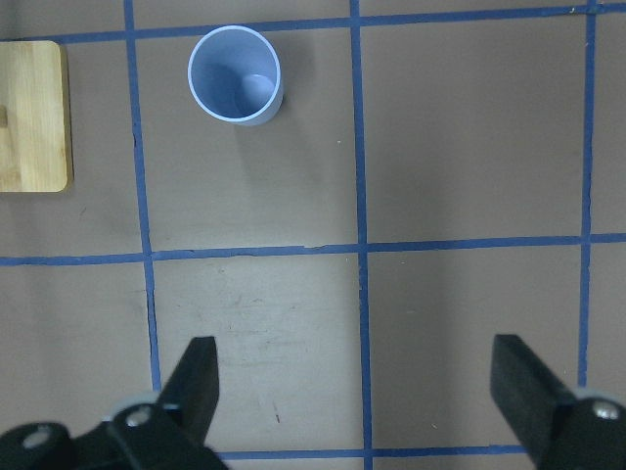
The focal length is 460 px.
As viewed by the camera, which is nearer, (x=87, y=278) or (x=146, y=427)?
(x=146, y=427)

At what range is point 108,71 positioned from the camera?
1.588ft

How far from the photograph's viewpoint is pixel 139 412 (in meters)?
0.099

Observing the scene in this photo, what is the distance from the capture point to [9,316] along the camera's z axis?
51.7 centimetres

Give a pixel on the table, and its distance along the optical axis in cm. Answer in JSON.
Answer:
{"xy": [459, 147], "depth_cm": 48.1}

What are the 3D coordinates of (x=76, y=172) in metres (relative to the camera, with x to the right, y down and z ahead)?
(-0.265, -0.066, 0.497)

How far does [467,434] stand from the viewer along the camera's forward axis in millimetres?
514

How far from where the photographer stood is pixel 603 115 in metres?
0.473

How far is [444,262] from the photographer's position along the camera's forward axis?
1.622ft

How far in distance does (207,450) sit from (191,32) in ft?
1.580

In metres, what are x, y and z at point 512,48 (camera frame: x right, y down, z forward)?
(0.196, -0.189, 0.469)

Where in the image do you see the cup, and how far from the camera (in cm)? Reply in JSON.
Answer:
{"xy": [236, 75], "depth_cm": 46.9}

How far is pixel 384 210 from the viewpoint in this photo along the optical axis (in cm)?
49.0

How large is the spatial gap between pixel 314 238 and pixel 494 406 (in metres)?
0.275

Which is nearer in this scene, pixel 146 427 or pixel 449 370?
pixel 146 427

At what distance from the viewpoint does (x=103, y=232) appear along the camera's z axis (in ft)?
1.649

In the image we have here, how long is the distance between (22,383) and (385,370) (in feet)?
1.369

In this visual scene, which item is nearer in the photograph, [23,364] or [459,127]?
[459,127]

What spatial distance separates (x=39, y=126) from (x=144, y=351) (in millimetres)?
266
